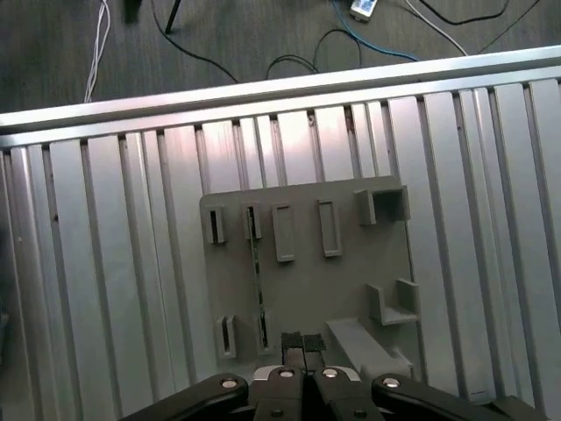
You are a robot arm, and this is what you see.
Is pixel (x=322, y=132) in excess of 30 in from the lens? No.
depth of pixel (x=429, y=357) Approximately 14.3 in.
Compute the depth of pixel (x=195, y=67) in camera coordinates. Looks like 47.0 in.
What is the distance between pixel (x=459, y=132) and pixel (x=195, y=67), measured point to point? About 40.9 in.
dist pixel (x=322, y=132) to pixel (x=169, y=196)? roughly 6.8 in
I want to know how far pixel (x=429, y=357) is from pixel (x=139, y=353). Roughly 11.9 in.
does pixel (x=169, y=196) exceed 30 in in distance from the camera No.
